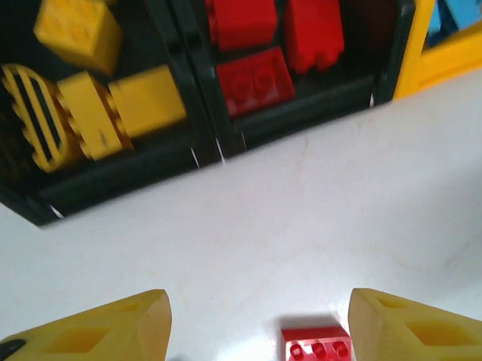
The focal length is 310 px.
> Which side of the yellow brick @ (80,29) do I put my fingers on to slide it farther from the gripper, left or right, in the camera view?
right
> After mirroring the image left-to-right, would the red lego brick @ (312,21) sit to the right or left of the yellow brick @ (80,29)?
left
